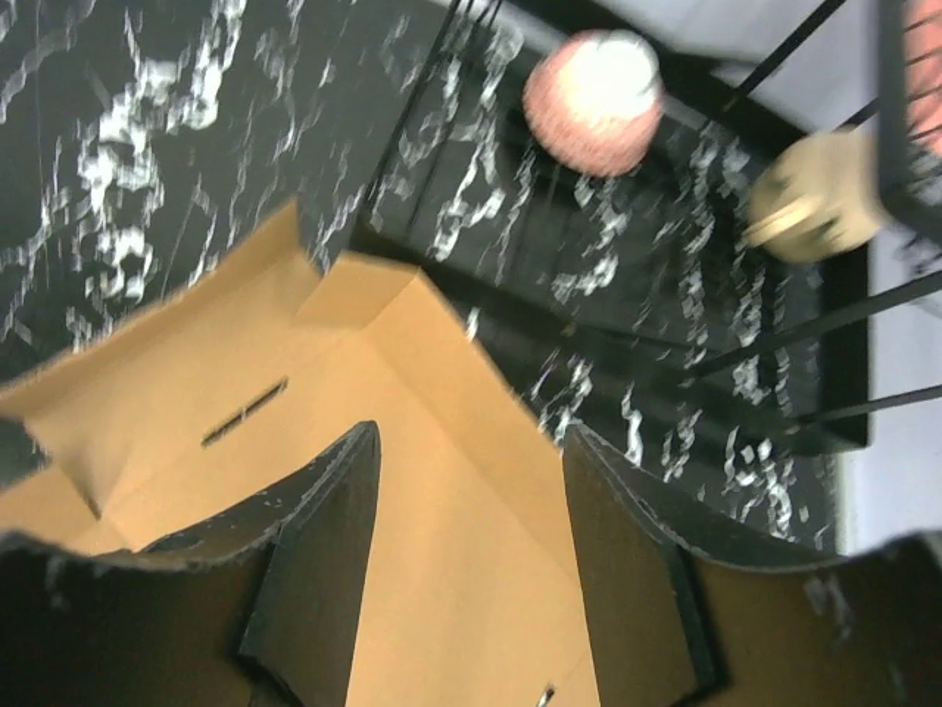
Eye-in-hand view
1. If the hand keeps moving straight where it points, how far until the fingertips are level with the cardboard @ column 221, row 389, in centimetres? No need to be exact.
about 13 cm
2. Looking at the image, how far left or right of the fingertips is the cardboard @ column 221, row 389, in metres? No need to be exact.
0.15 m to the left
